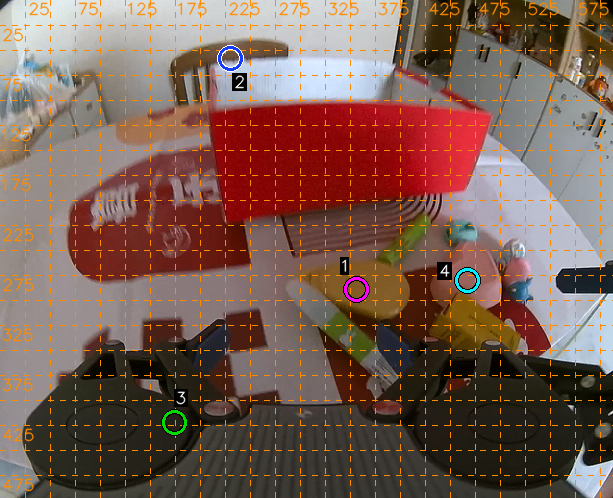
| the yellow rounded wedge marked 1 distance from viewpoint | 8.4 in |
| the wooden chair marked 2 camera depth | 34.5 in |
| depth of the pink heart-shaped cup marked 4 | 8.2 in |
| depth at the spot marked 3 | 2.0 in |
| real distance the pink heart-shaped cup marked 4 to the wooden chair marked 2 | 43.2 in |
